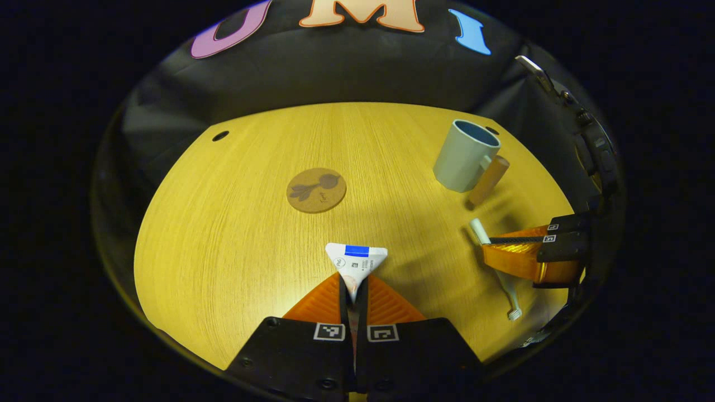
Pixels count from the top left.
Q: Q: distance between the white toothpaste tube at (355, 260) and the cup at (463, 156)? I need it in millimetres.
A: Just about 173 mm.
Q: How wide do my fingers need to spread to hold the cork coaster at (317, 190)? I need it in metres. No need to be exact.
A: I'd put it at 0.08 m.
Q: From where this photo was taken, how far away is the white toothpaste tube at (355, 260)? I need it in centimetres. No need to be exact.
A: I'd say 13 cm.
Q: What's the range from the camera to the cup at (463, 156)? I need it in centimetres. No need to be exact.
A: 17 cm or so.
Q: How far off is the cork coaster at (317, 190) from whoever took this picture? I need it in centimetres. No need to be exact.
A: 21 cm or so.
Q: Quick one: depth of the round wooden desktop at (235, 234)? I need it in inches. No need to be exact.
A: About 7 in from the camera.
